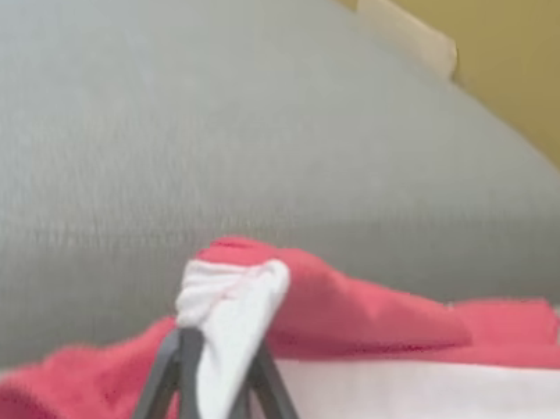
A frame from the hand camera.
point (92, 67) ↔ point (100, 71) distance (millimetres) = 9
point (175, 161) ↔ point (457, 255) distance (millimetres) = 230
point (289, 31) ↔ point (280, 13) distance (millimetres) = 67
depth of point (280, 13) (millimetres) = 809
point (289, 31) z distance from camera (millimetres) = 753
